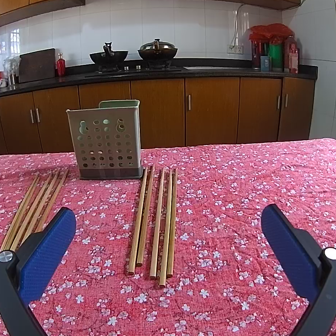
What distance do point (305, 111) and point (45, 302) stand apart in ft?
6.656

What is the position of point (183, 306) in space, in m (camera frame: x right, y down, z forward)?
(0.015, 0.140, 0.195)

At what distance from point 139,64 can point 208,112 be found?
0.710 metres

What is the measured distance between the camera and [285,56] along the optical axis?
1.625 meters

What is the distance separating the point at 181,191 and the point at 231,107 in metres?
1.336

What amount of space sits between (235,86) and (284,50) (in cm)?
75.4

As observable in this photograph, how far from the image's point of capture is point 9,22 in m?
1.463

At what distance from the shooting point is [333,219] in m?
0.273

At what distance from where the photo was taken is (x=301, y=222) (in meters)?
0.284

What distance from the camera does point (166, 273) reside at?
230 mm

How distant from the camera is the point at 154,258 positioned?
0.252 meters

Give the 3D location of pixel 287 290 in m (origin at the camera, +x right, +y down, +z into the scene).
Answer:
(0.128, 0.138, 0.193)

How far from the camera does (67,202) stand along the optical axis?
350mm

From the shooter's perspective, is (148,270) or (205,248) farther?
(205,248)

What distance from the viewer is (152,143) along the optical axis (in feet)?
5.329

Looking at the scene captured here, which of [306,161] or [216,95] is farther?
[216,95]

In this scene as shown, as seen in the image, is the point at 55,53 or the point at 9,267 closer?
the point at 9,267
